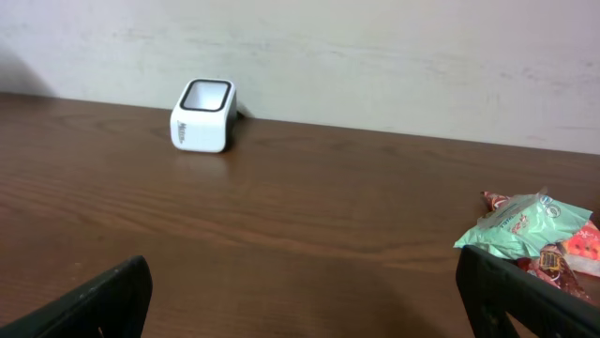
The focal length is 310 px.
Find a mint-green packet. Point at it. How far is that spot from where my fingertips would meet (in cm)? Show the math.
Where the fingertips would meet: pixel (296, 279), depth ≈ 9.5 cm
Mint-green packet: pixel (534, 221), depth ≈ 31.9 cm
Forward = object depth − fingertip depth = 31.9 − 9.5 = 22.4 cm
Right of the fingertips ≈ 25.2 cm
Down from the fingertips ≈ 2.2 cm
Distance = √(forward² + right² + down²) = √(22.4² + 25.2² + 2.2²) = 33.8 cm
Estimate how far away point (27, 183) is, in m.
0.399
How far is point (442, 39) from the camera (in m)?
0.499
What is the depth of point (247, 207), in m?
0.380
